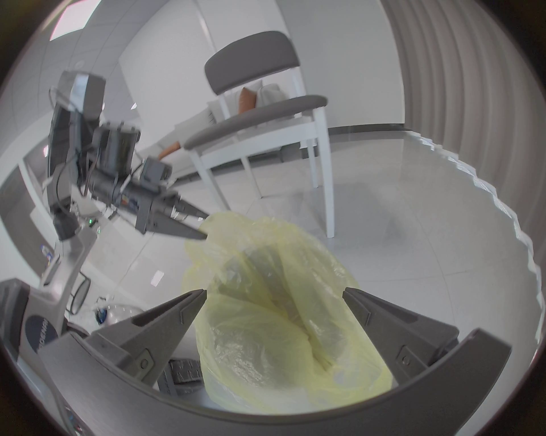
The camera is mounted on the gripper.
Query: How far into the scene is the spot at (298, 173), counting from the camera?
[A] 309 millimeters
[B] 561 millimeters
[C] 1843 millimeters
[D] 1017 millimeters
Result: [D]
Query: Compute the norm of the vector from the spot at (208, 198) to the spot at (298, 173).
[A] 463 millimeters
[B] 1875 millimeters
[C] 739 millimeters
[D] 1177 millimeters
Result: [C]
Query: How much distance separates the camera from the spot at (142, 211)?
[A] 247 millimeters
[B] 152 millimeters
Result: [B]
Query: Distance of the spot at (320, 108) from the lens?
[A] 459 millimeters
[B] 268 millimeters
Result: [B]
Query: Which is farther from the spot the photo was taken from, the spot at (178, 253) or the spot at (208, 198)?
[A] the spot at (208, 198)
[B] the spot at (178, 253)
Result: [A]
Query: Estimate the camera's range to the spot at (250, 123).
[A] 144 millimeters
[B] 71 millimeters
[C] 289 millimeters
[D] 583 millimeters
Result: [C]
